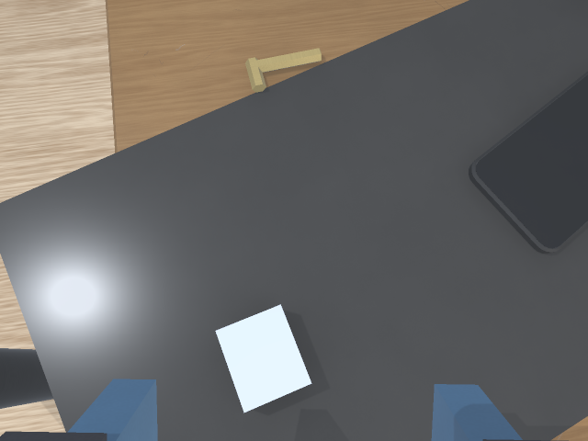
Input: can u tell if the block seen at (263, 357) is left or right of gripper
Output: left
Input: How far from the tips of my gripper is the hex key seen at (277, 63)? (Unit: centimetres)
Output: 23.3
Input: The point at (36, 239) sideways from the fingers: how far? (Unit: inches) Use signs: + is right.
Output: -6.0
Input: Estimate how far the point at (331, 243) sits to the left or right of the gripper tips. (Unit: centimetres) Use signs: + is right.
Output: +2.1
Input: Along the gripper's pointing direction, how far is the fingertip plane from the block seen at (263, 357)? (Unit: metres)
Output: 0.097
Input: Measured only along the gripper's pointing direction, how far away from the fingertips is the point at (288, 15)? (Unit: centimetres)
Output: 21.2
